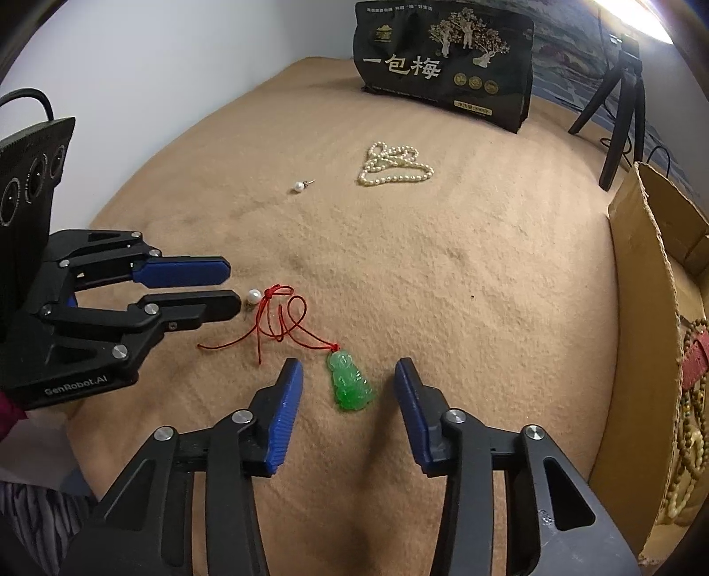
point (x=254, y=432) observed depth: 7.2 cm
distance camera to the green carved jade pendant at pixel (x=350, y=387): 12.4 cm
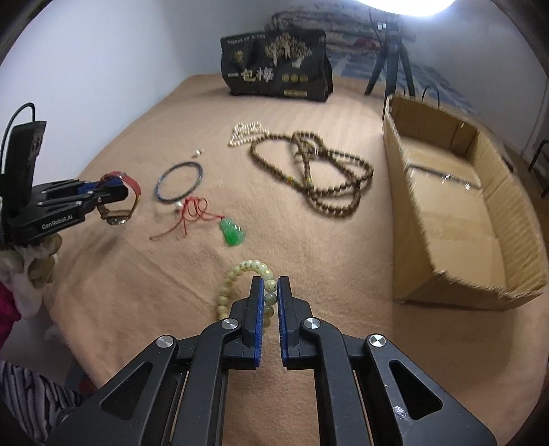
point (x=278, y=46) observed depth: 28.7 cm
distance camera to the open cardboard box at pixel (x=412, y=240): 11.4 cm
